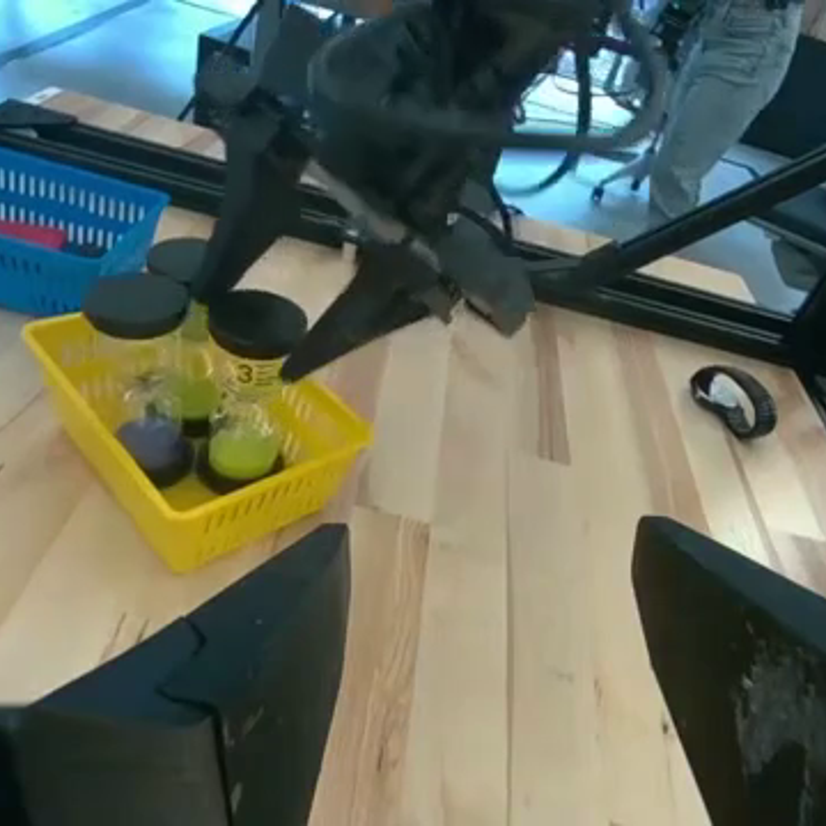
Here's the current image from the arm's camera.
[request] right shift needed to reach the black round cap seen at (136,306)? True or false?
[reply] False
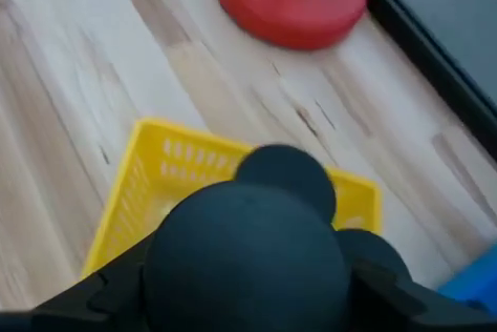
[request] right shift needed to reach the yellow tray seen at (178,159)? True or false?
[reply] False
